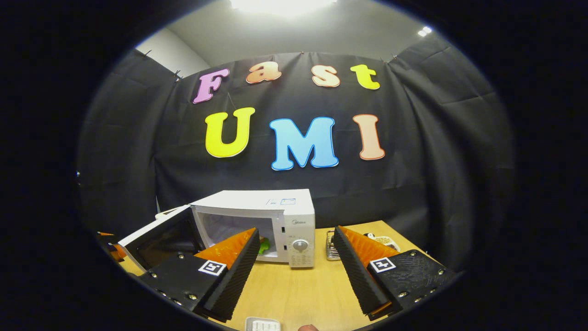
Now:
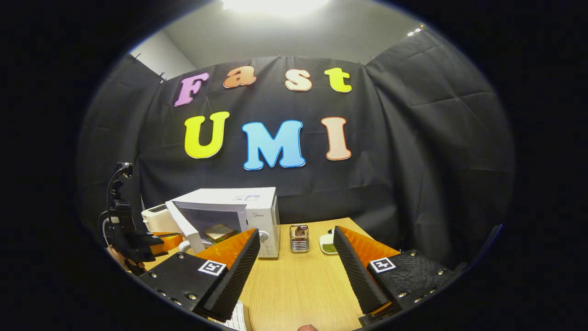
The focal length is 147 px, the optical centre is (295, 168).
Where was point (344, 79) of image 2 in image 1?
[371, 76]
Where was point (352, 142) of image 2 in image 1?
[384, 141]
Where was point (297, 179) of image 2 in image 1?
[330, 179]
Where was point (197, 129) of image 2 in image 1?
[219, 126]
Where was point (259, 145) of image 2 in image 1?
[288, 143]
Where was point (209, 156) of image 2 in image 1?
[233, 155]
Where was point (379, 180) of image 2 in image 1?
[412, 180]
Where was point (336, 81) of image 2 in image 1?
[363, 78]
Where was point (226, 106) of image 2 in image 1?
[251, 102]
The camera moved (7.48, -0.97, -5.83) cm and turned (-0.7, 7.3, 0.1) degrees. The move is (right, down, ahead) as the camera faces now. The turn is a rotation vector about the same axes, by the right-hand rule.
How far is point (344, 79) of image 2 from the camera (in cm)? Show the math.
Same point in image 1: (371, 76)
Lens distortion: too large to triangulate
Estimated depth ~ 85.5 cm
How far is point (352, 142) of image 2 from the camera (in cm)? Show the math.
Same point in image 1: (384, 141)
Lens distortion: too large to triangulate
Estimated depth ~ 83.9 cm
